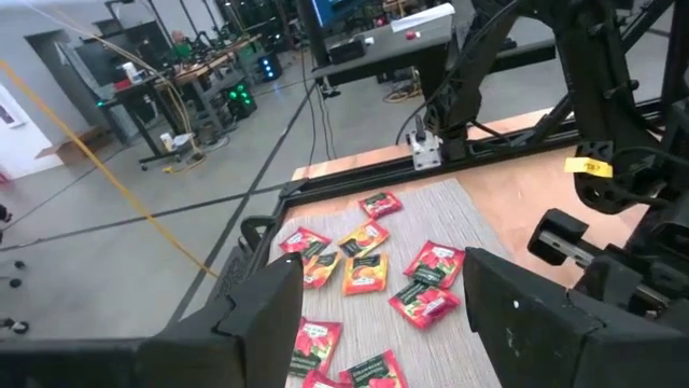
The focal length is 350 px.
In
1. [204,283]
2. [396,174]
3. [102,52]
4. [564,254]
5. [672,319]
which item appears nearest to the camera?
[672,319]

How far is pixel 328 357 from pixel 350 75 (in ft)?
3.008

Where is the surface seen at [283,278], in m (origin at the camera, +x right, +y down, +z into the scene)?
(-0.015, 0.020, 0.085)

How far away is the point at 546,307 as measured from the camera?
2.61 inches

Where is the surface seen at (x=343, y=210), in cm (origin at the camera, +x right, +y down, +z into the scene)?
(-0.7, 2.5, 67.1)

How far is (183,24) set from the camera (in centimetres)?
474.6

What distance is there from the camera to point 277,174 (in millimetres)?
3002

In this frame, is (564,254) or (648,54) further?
(648,54)

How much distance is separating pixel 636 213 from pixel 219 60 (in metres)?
4.932

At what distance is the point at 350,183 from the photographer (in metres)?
0.723

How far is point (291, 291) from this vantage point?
90 mm

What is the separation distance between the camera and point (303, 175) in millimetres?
834

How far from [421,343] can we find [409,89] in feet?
11.731

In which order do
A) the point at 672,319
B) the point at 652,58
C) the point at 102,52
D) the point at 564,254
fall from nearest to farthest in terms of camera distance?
the point at 672,319 → the point at 564,254 → the point at 652,58 → the point at 102,52

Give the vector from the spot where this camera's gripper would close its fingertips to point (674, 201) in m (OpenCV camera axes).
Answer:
(0.254, -0.016, 0.169)

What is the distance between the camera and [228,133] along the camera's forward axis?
4.476 metres

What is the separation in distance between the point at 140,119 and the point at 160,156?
50.2 centimetres

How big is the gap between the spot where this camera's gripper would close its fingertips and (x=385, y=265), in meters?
0.411

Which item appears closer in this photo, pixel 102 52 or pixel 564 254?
pixel 564 254

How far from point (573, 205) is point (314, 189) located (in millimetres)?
468

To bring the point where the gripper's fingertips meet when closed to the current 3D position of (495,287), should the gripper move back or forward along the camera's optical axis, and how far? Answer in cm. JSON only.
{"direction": "back", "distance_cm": 2.6}

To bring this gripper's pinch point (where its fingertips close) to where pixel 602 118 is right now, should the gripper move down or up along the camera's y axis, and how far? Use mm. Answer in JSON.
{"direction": "up", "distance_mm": 97}

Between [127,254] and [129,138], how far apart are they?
2.928 m

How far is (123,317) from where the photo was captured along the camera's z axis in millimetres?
2023

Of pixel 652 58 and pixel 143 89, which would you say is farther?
pixel 143 89

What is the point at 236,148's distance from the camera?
12.792ft

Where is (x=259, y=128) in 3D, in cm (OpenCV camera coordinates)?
(-106.3, -83.6, 423.6)
